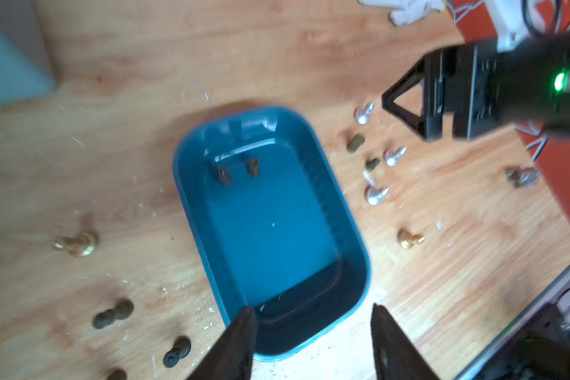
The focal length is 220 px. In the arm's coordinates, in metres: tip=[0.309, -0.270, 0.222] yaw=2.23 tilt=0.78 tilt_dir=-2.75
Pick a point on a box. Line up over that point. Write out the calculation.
Box: at (271, 232)
Going straight down, the gripper lands at: (270, 277)
Gap right in the image ≈ -0.001 m
Gap up in the image ≈ 0.054 m
Image right, in the arm's axes = (cos(yaw), sin(yaw)) = (cos(2.23), sin(2.23)) = (-0.612, 0.790)
Image up, in the arm's axes = (-sin(yaw), cos(yaw)) = (-0.790, -0.612)
Move = gap right × image right + gap up × image up = -0.001 × (-0.612, 0.790) + 0.054 × (-0.790, -0.612) = (-0.042, -0.034) m
New position = tip + move = (0.309, -0.270) + (-0.042, -0.034) = (0.267, -0.304) m
Distance to move = √((-0.042)² + (-0.034)²) = 0.054 m
Already lined up (within 0.02 m)? 0.054 ≥ 0.02, so no
